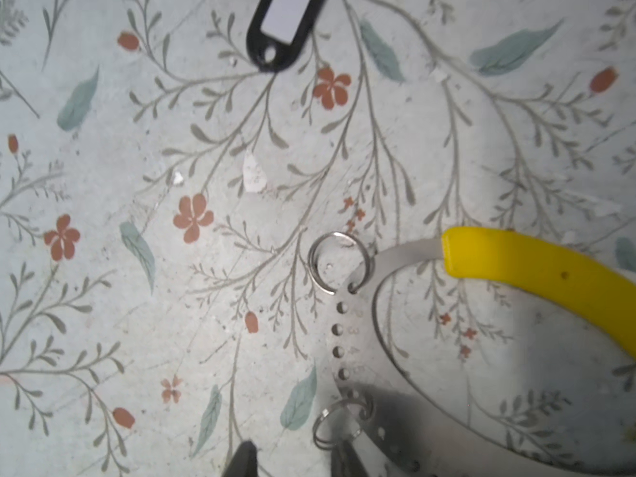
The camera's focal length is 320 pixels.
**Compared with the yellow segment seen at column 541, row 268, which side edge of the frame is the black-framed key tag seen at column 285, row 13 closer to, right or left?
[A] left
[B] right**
A

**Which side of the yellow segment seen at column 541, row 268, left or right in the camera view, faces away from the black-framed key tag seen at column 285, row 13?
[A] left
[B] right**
B

